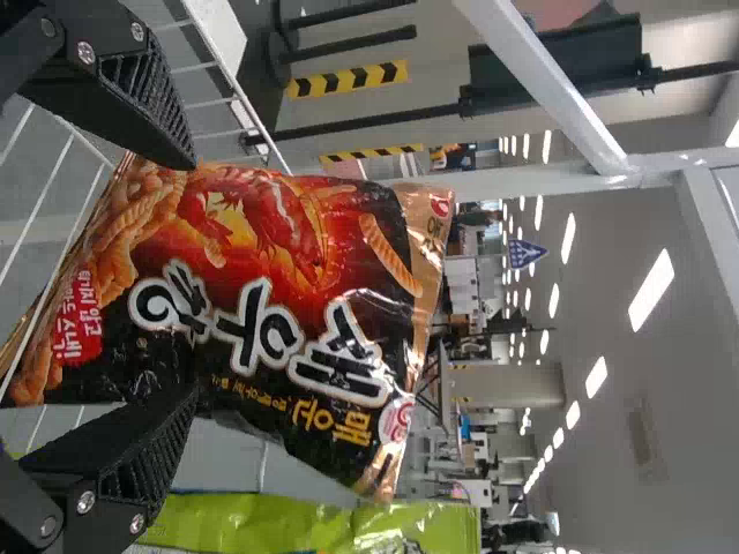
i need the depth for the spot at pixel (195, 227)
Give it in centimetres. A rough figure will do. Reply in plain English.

That's 23 cm.

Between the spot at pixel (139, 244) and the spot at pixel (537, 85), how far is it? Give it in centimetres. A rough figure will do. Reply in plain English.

It comes to 21 cm.

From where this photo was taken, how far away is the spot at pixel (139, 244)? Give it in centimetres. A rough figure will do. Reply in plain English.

It's roughly 23 cm from the lens.

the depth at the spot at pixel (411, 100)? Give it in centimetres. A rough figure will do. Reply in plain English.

Depth: 309 cm.

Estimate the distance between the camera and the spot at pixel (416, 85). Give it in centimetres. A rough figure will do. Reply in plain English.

It's about 305 cm away.

